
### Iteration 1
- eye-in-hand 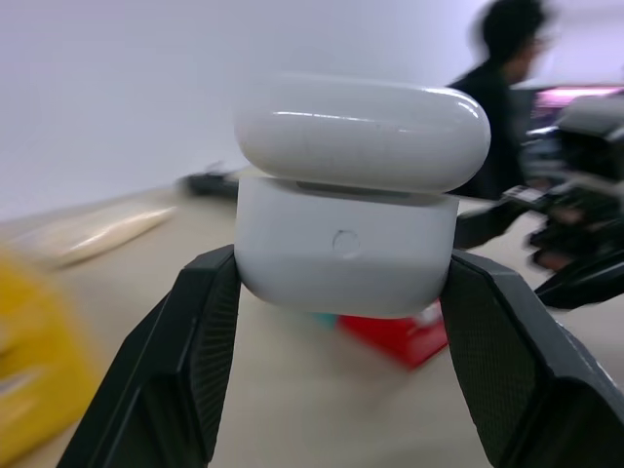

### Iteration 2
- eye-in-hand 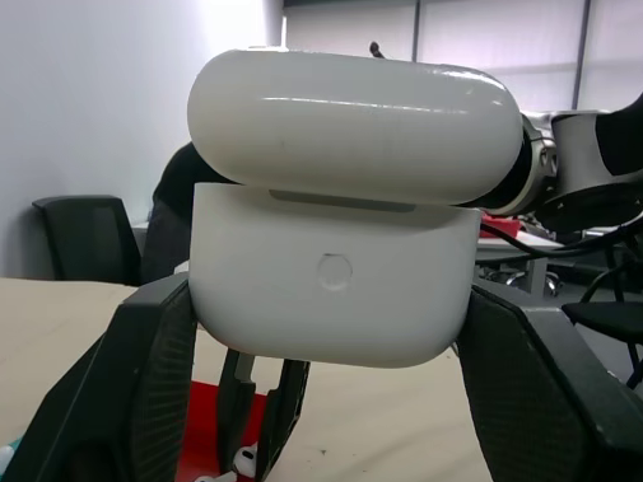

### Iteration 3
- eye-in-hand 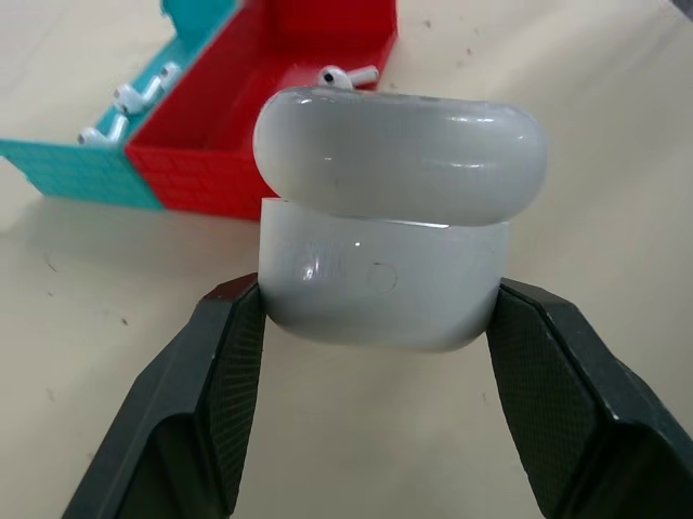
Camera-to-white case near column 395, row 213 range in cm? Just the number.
8
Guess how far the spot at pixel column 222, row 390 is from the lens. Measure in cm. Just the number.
7
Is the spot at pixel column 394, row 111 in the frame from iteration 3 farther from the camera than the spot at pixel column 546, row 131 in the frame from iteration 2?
no
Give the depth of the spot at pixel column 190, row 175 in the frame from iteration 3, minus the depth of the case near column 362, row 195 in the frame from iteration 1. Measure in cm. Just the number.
9
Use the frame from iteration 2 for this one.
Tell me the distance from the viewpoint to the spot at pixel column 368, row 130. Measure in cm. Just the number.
7
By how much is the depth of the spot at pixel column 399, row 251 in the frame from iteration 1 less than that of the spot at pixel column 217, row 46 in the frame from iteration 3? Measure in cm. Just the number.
15
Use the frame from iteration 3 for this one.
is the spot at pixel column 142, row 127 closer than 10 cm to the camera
no
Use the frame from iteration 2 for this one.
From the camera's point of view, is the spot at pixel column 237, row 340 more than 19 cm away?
no
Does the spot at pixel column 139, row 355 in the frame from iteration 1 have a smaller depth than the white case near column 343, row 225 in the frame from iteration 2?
yes
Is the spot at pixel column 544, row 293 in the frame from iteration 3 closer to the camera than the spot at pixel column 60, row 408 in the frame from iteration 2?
no
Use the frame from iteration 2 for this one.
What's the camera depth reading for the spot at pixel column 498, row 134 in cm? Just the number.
8
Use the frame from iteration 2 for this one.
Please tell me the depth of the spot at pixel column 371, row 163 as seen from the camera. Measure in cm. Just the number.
8
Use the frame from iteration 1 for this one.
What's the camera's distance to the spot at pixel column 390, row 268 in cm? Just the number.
9
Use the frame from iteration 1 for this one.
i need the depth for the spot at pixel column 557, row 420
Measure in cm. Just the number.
6
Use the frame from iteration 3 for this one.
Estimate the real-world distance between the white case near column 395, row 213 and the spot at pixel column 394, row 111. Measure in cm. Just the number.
2
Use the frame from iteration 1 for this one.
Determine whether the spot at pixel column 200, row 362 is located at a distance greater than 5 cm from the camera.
yes
